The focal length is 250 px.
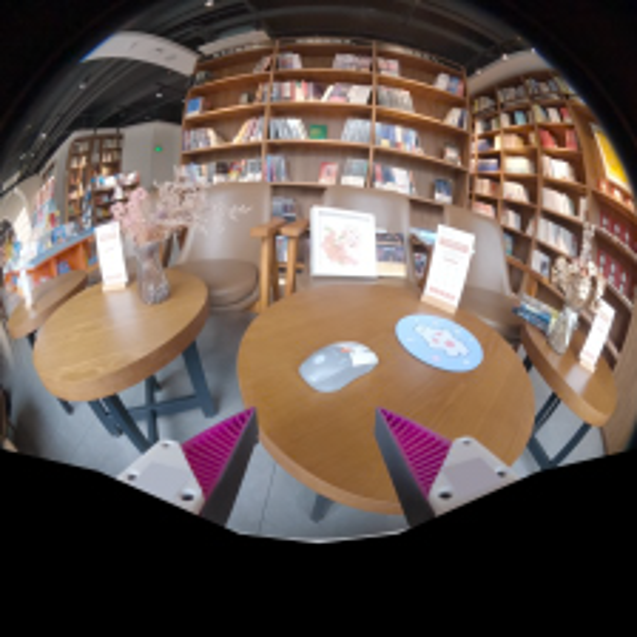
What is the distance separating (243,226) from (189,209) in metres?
0.746

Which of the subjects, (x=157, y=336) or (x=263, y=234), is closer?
(x=157, y=336)

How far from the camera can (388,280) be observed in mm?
1040

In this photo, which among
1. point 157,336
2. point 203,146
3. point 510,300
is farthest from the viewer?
point 203,146

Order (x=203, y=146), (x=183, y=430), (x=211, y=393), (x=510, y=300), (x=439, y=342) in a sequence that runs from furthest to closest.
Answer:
(x=203, y=146)
(x=510, y=300)
(x=211, y=393)
(x=183, y=430)
(x=439, y=342)

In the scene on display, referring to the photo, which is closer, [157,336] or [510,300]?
[157,336]

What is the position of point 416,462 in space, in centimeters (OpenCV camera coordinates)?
(4.3, 6.3, 8.9)

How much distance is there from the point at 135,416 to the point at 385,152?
2356mm

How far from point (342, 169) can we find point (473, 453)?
2.341 metres

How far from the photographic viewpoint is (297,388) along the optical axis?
1.137 ft

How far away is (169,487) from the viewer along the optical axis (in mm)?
61

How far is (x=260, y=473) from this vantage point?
680mm

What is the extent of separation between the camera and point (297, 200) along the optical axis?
2097 mm

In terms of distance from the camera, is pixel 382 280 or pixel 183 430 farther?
pixel 382 280

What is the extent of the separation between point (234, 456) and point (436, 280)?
64.4 centimetres

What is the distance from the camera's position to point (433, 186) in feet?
5.989

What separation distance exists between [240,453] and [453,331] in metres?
0.533

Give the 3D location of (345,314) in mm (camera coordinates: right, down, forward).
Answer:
(59, -7, 550)

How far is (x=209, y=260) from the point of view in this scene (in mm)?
1151

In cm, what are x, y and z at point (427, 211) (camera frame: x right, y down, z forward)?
(103.9, -100.5, 205.7)

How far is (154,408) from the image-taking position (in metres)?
0.697

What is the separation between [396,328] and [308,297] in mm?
228

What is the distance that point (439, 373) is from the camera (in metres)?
0.387
